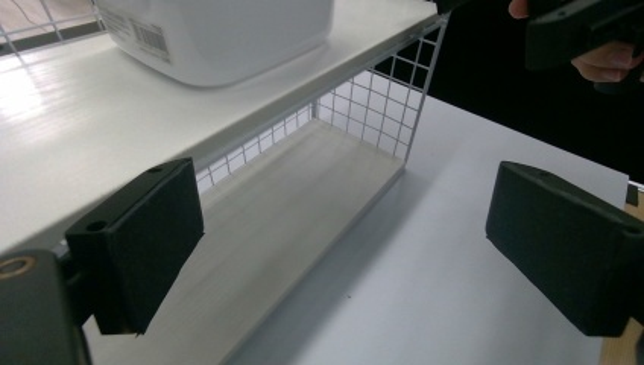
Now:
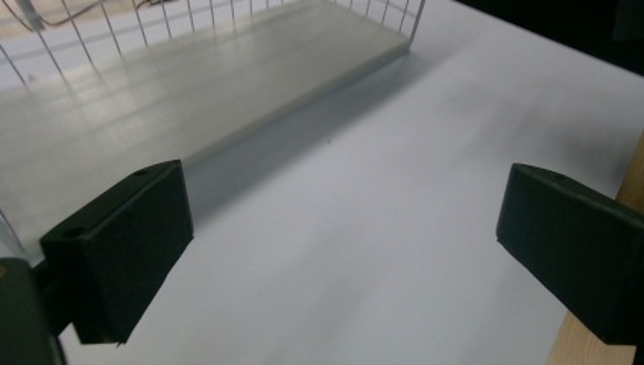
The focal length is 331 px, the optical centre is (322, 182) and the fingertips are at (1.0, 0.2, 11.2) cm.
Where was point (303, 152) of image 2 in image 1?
[328, 313]
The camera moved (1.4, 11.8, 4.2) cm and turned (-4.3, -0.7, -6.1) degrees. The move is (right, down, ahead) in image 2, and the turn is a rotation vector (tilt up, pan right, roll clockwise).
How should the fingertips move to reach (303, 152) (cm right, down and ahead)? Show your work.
Same point in image 1: (328, 313)
Lens distortion: small
Without the rotation = (328, 313) rotated by (4.3, 0.7, 6.1) degrees = (320, 285)
Shift in y = 285 - 152 = 133 px
Pixels from centre = 285 - 182 = 103 px
Depth = (focal length * move down - pixels from centre * move ahead) / shift = (331 * 11.8 - 103 * 4.2) / 133 = (3905.8 - 432.6) / 133 = 3473.2 / 133 = 26.1 cm
Right of the camera = (x - centre x) * depth / focal length = (303 - 322) * 26.1 / 331 = -1.5 cm
Down from the camera = (y - centre y) * depth / focal length = (152 - 182) * 26.1 / 331 = -2.4 cm
From the fingertips = (right, down, depth) - fingertips = (-1.5, -2.4, 26.1) - (1.0, 0.2, 11.2) = (-2.5, -2.6, 14.9) cm
Between the fingers? no
